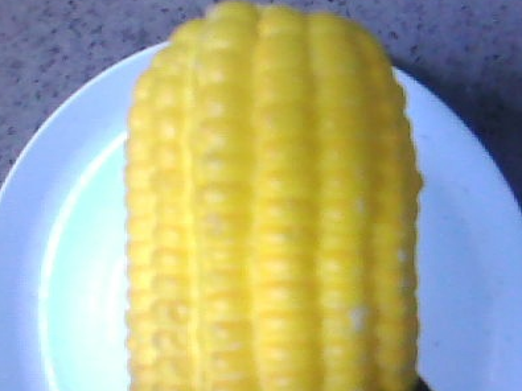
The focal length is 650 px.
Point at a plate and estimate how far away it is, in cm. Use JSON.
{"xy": [49, 272], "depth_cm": 23.4}
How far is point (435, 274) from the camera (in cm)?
20.5
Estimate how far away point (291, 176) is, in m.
0.085
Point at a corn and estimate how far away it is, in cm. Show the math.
Position in the image: (275, 180)
Endpoints: (130, 295), (414, 298)
Span in the image = sqrt((414 - 130)**2 + (298 - 295)**2) = 284 px
Physical span ~ 4.0 cm
Distance = focal length * physical span / span in the image = 650 * 4.0 / 284 = 9.2 cm
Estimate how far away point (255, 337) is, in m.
0.084
